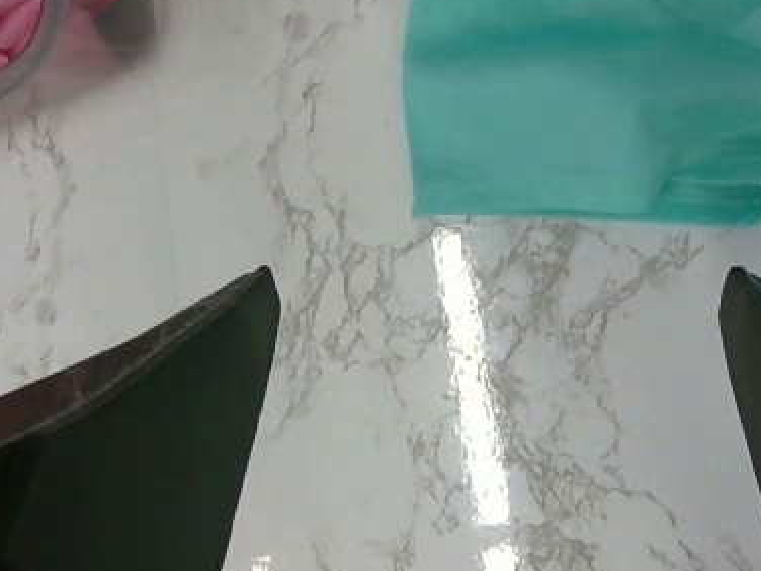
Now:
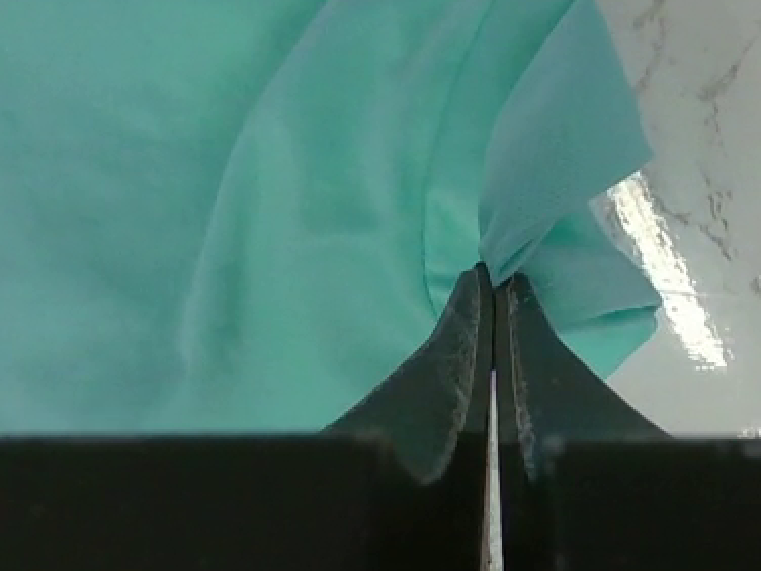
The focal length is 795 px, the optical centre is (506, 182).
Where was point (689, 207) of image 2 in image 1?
out of view
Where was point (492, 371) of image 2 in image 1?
on the gripper
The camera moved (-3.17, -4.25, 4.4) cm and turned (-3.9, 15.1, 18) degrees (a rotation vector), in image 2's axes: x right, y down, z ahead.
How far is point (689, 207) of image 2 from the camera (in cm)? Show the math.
Match in image 1: out of view, so can't triangulate
Estimated depth ≈ 26.6 cm
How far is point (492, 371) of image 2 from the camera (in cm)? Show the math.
Match in image 1: it moves with the camera, so can't triangulate
Estimated depth ≈ 9.8 cm
